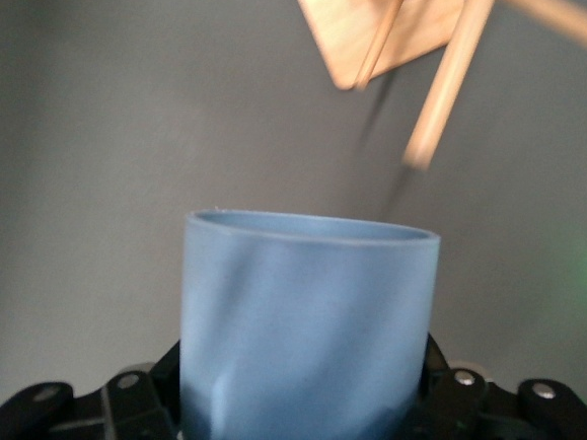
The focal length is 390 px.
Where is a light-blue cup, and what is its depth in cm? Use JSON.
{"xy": [307, 308], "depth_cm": 9.0}
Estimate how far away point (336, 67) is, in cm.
44.3
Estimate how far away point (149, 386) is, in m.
0.107
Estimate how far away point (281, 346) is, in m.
0.091
